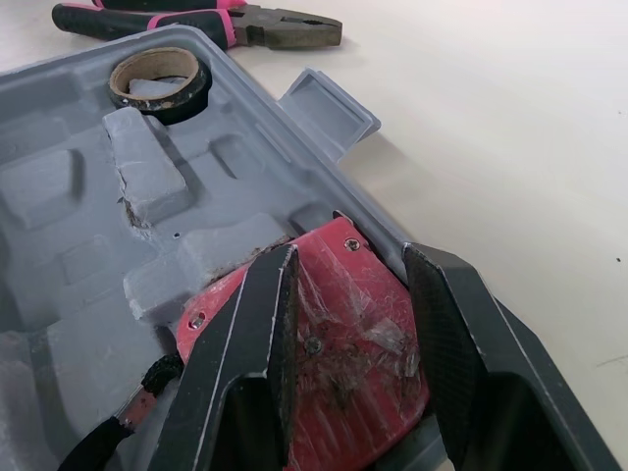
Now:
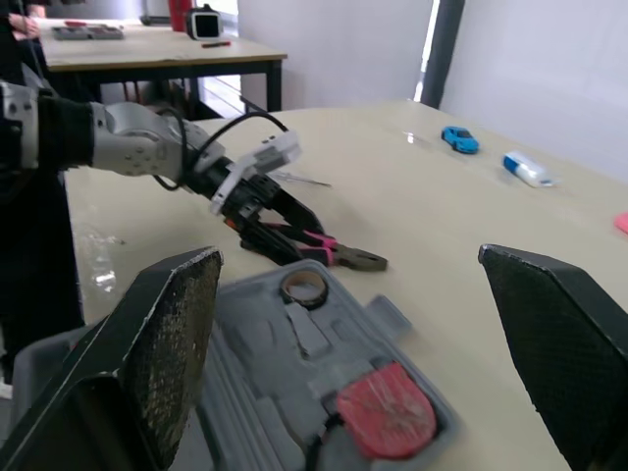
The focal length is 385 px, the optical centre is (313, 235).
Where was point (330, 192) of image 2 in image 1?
out of view
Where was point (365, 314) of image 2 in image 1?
[280, 116]
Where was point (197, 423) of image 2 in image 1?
out of view
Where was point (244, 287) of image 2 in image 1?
[25, 88]
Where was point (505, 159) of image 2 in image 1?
out of view
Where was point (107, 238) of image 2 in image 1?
out of view
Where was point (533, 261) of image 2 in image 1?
on the gripper
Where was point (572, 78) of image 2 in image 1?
out of view
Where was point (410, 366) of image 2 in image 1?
[375, 221]
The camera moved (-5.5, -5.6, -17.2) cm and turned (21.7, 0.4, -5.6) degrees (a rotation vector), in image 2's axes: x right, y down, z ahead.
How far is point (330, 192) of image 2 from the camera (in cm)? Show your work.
Match in image 1: out of view, so can't triangulate
Estimated depth ~ 53.3 cm
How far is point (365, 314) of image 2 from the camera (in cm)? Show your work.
Match in image 1: (280, 116)
Lens distortion: small
Without the rotation = (280, 116) rotated by (-21.7, -0.4, 5.6) degrees = (283, 263)
Disparity in x = 283 - 365 = -82 px
Pixels from centre = 283 - 313 = -30 px
Depth = (focal length * move right - pixels from centre * move ahead) / disparity = (385 * (-5.5) - (-30) * (-17.2)) / (-82) = (-2117.5 - 516) / (-82) = -2633.5 / (-82) = 32.1 cm
